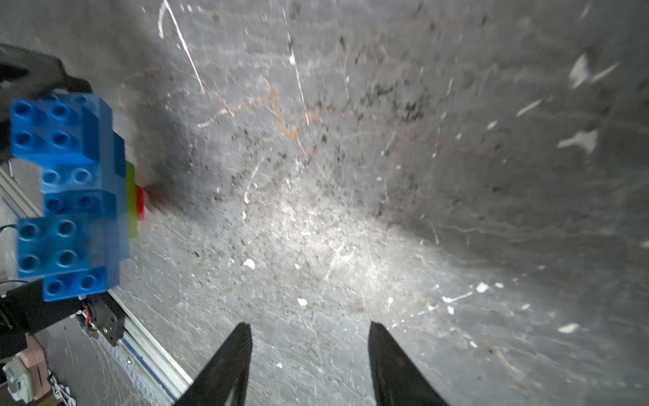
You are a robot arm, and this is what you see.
Input: Robot, how far up or down in your own frame do you need to shift to line up with the heart at 70,182? Answer in centimetres. Round it.
Output: 4 cm up.
Input: what's the forward distance to the heart at 70,182 from the fingertips along the approach axis
Answer in centimetres. Round it.
Output: ~6 cm.
Input: What side-to-side motion aligns the claw with the heart at 70,182? Answer in centimetres. Round it.
Output: 15 cm to the left.
